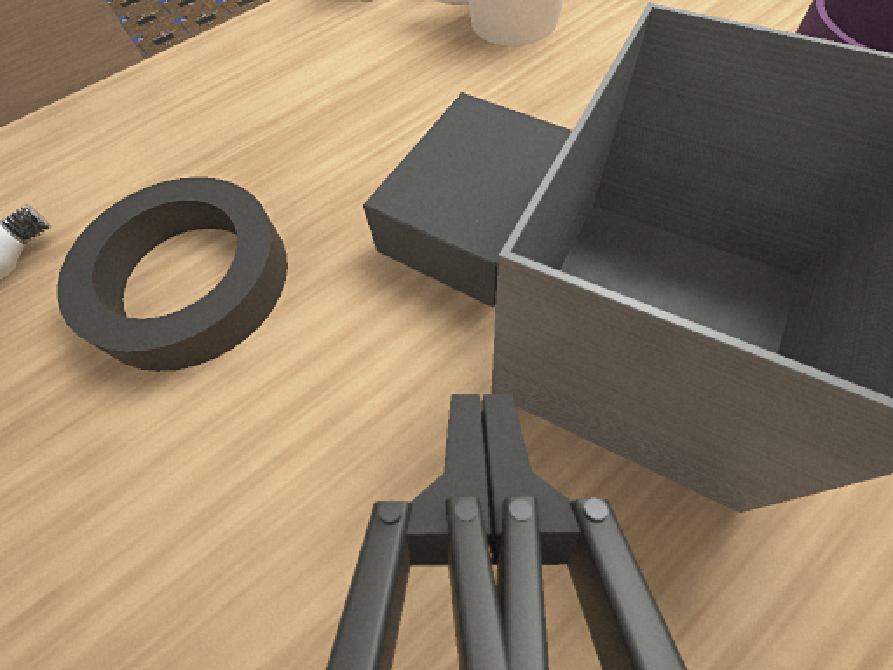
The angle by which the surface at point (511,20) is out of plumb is 5 deg.
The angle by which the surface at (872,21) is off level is 86 deg.
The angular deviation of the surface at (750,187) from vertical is 0 deg.
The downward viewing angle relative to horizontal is 62 deg.
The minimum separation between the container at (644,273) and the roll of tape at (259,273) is 12.7 cm.
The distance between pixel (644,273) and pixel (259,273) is 20.0 cm.
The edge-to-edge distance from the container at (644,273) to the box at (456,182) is 1.4 cm.
